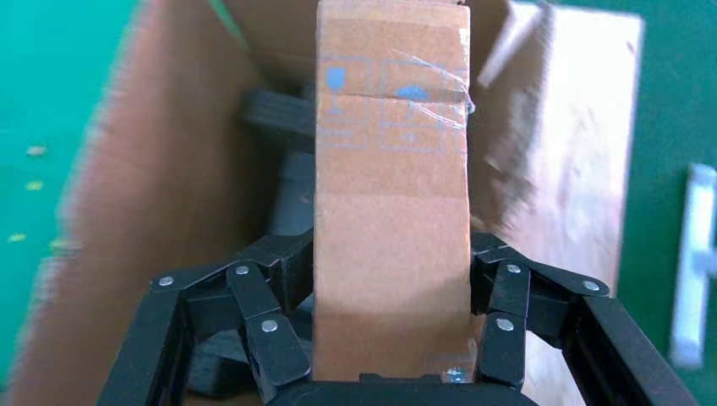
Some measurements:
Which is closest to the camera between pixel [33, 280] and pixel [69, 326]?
pixel [69, 326]

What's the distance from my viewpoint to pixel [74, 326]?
29.8 cm

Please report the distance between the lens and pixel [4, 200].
46.2 cm

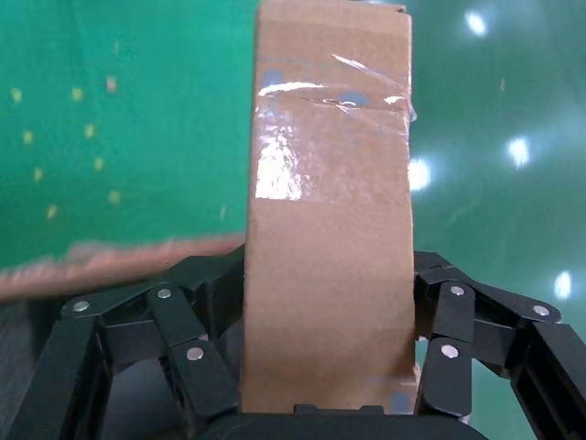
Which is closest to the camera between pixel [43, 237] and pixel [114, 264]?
pixel [114, 264]

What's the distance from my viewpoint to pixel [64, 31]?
54.5 cm

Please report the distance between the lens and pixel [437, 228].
69.2 cm

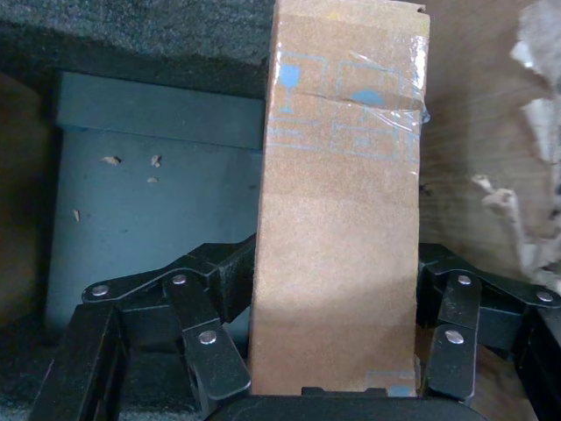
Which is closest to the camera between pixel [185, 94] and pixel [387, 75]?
pixel [387, 75]

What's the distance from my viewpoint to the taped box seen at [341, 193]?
12.0 cm

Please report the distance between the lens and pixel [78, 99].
30.1 cm

